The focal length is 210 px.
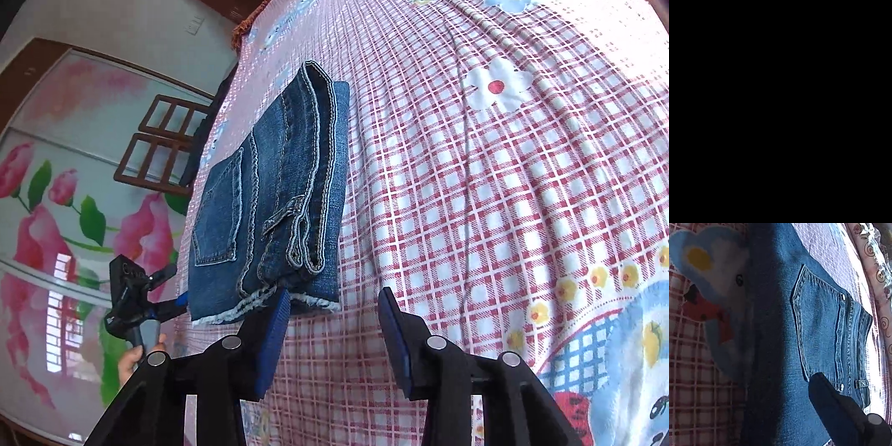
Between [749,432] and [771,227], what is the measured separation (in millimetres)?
163

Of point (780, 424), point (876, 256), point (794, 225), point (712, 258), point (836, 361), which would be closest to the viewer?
point (780, 424)

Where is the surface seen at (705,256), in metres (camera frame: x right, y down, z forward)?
(-0.060, -0.065, 0.155)

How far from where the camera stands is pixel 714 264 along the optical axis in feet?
0.532

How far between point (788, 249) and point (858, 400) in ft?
0.766

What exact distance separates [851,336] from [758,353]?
0.673ft

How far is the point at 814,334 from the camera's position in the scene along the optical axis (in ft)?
0.616

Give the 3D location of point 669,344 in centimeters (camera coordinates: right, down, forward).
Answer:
(-6.9, 0.7, 11.9)

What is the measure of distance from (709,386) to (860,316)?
27.8cm

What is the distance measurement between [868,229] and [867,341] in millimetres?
573

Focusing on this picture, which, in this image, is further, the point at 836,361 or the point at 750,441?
the point at 836,361

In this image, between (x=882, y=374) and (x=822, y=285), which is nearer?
(x=822, y=285)

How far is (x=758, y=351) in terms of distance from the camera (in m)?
0.138

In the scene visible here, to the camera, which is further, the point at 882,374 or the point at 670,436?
the point at 882,374

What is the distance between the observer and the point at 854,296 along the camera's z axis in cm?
53.3

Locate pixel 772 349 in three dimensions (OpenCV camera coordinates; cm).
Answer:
(-0.5, 1.0, 13.7)

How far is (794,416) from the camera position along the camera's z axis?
0.454ft

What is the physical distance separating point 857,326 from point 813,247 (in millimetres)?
162

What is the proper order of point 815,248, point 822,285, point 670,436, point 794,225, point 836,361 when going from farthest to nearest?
point 815,248, point 794,225, point 836,361, point 822,285, point 670,436

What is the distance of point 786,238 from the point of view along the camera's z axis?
0.586ft

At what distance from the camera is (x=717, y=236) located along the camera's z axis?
6.74 inches

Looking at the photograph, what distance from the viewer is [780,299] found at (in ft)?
0.475

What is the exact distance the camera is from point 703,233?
158mm
